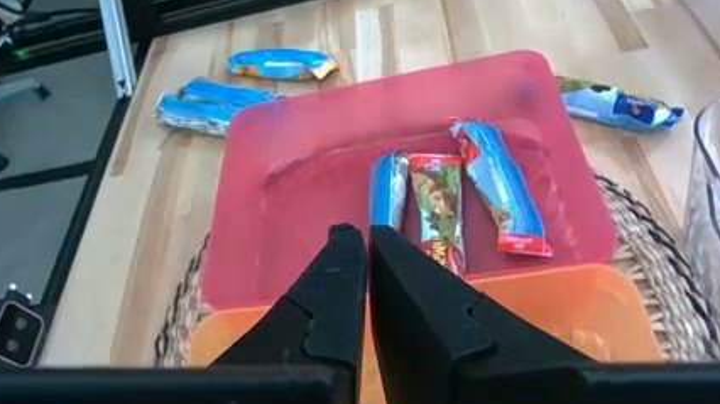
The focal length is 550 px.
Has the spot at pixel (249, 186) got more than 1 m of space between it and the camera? No
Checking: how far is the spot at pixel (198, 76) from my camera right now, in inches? 24.1 in
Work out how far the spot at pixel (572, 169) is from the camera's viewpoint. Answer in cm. 37.5 cm
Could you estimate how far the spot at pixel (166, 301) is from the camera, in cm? 44.6 cm
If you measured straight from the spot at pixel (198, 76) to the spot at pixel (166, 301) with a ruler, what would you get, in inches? 11.1 in
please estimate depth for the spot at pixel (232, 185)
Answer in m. 0.425 m
